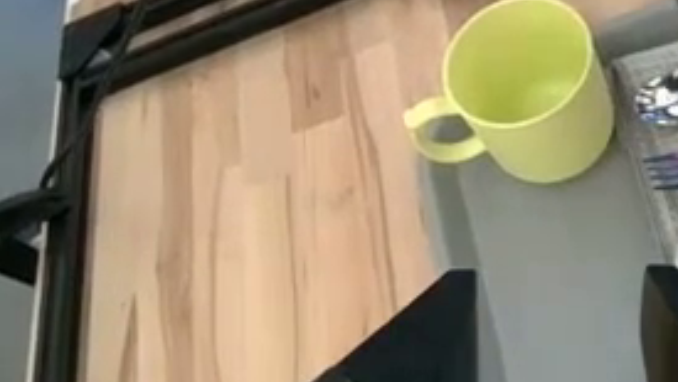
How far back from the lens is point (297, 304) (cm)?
around 54.9 centimeters

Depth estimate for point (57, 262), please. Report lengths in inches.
around 25.8 inches

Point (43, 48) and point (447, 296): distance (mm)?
around 2558 millimeters

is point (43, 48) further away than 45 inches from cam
yes

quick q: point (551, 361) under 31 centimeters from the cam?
no

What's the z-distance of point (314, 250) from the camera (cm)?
around 56.2 centimeters

